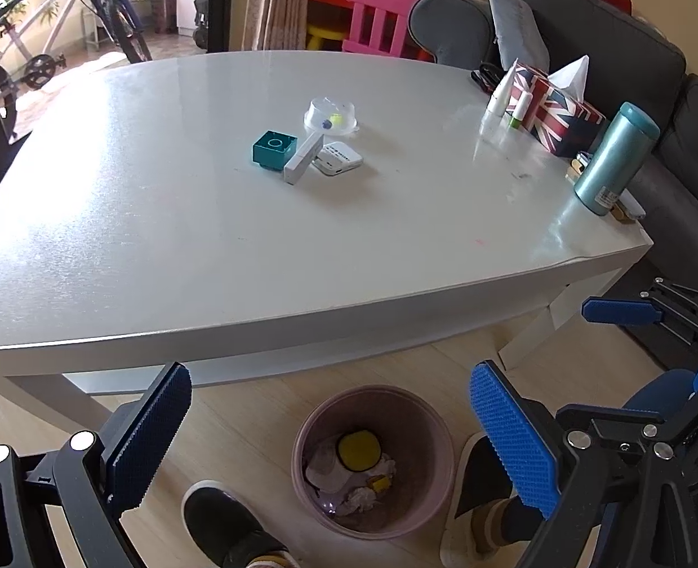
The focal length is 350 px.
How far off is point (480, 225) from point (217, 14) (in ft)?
5.233

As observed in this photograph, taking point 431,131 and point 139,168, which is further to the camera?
point 431,131

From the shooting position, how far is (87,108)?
0.339 metres

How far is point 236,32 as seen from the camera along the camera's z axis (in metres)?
1.226

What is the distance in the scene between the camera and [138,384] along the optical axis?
14.91 inches

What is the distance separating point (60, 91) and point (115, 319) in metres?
0.513

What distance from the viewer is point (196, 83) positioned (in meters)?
0.403

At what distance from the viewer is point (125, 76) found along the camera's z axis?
15.92 inches

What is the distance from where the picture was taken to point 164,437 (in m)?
0.084

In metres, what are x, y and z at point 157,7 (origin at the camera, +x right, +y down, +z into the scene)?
(-1.344, -1.972, 1.593)

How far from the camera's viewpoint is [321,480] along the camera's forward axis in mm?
528

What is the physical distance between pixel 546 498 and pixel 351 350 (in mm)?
421

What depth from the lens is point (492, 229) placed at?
0.313 meters

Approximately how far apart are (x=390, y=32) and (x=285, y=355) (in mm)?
1225

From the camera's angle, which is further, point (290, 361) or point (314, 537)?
point (314, 537)

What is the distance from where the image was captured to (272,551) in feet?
1.297

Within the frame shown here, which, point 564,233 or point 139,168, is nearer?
point 139,168

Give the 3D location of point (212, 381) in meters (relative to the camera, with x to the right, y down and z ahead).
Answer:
(-0.174, 0.127, 0.410)

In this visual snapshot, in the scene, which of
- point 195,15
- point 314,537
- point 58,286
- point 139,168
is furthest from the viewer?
point 195,15

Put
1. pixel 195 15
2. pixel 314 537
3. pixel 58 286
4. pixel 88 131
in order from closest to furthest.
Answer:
1. pixel 58 286
2. pixel 88 131
3. pixel 314 537
4. pixel 195 15

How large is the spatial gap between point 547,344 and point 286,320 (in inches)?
32.63

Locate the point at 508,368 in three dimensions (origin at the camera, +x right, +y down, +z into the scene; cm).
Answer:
(37.9, 19.9, 74.3)

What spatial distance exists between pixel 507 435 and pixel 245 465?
578 mm
